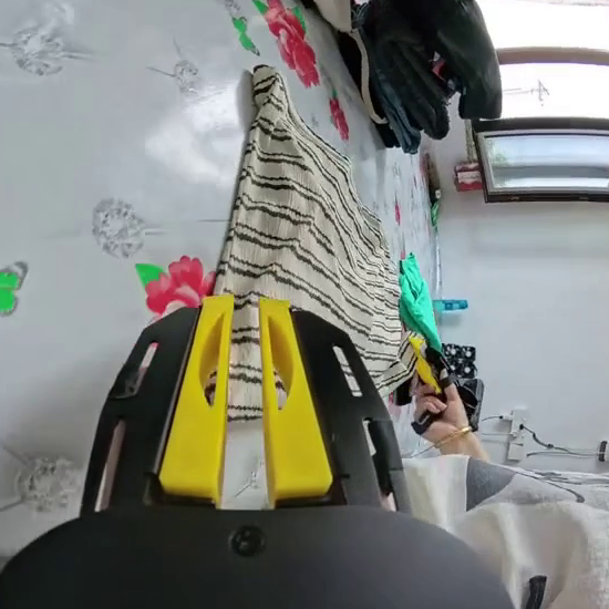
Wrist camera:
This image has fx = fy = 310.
Input: Is the surface at (74, 258) further back in the scene than the surface at (238, 282)?
Output: No
Input: Is the surface at (191, 484) further back in the scene than the surface at (130, 100)?
Output: No
Input: Is the surface at (97, 49) further back in the scene than the surface at (463, 306)?
Output: No
